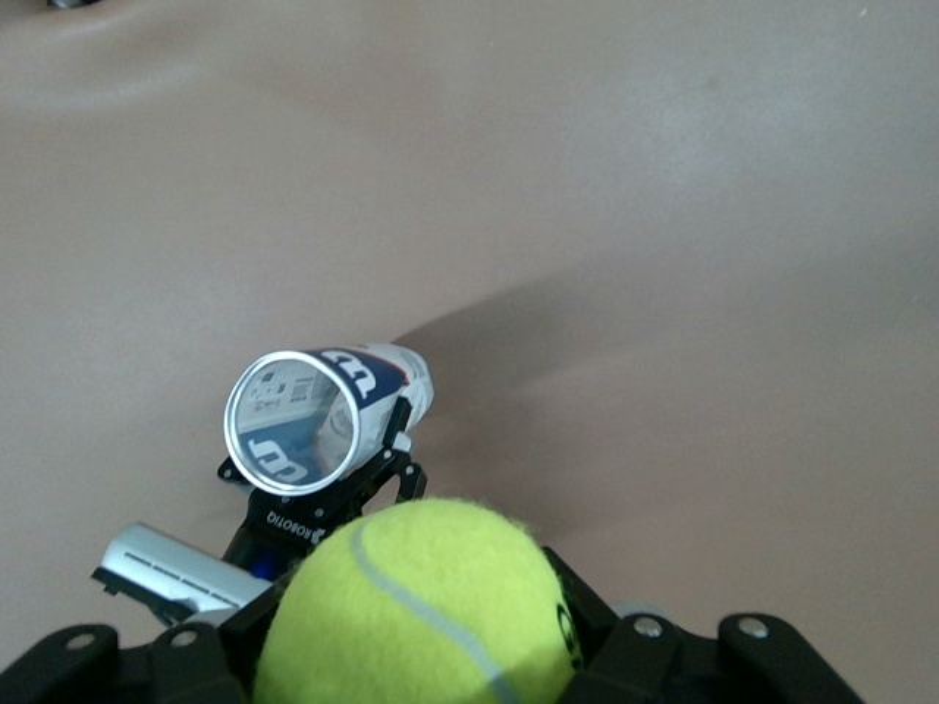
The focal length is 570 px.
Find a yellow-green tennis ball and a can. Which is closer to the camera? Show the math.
Yellow-green tennis ball: pixel (429, 602), depth ≈ 9.4 cm
Can: pixel (308, 411), depth ≈ 37.5 cm
Compare the depths: 9.4 < 37.5
Answer: yellow-green tennis ball
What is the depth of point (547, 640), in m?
0.097
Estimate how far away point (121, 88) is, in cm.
47.1
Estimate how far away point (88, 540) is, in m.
0.561
